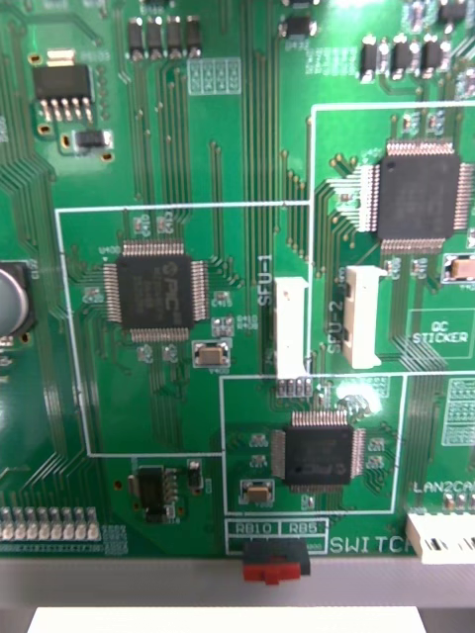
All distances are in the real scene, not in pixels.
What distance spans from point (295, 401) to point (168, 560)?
0.035m

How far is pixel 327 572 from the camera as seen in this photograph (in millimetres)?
63

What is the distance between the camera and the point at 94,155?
1.87 inches

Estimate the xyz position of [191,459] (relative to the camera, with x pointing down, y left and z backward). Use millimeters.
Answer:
(21, 6, -58)

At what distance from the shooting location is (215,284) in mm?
51

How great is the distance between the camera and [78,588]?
0.065m

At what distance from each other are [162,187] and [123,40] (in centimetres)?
1.7

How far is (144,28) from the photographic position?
0.044 meters

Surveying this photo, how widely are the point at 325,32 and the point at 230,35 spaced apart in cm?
1.1

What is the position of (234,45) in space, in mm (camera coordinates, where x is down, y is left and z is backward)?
(-31, 0, -44)

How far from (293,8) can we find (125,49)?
20 mm

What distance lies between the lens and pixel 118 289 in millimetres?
51

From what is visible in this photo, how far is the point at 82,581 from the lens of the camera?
0.213 feet

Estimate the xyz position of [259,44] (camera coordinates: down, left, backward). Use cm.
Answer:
(-3.1, -0.3, -4.4)

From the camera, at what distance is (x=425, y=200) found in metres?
0.048

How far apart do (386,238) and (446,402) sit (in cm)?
2.5

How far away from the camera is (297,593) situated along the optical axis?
0.064m
